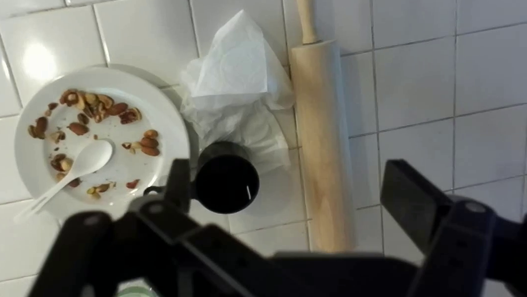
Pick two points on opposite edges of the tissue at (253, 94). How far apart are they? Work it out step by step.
Actual size ≈ 13.4 cm
Endpoints: (194, 129), (287, 75)
Size in the image = √((287 - 194)² + (129 - 75)²) = 108 px
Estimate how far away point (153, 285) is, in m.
0.11
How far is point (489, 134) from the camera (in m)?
0.52
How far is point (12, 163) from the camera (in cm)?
45.9
